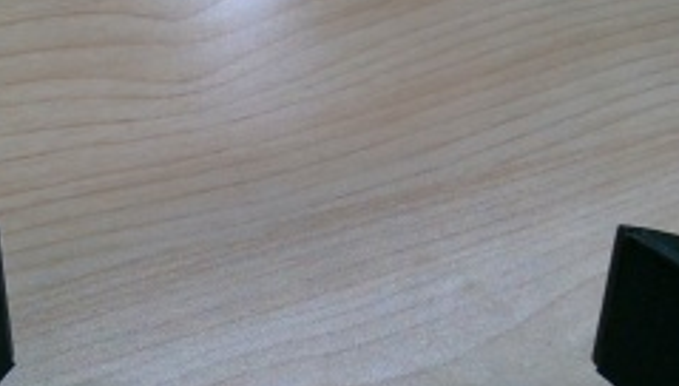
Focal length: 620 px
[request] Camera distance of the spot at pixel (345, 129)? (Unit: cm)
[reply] I'd estimate 14.9 cm.
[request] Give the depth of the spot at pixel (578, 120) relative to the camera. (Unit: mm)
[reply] Roughly 158 mm from the viewpoint.
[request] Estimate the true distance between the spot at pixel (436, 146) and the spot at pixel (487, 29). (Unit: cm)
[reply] They're about 4.6 cm apart.
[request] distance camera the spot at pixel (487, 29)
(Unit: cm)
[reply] The depth is 17.5 cm.
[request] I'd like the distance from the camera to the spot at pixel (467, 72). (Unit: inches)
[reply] The spot at pixel (467, 72) sits about 6.5 in away.
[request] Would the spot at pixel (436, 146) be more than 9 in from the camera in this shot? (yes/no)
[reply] no
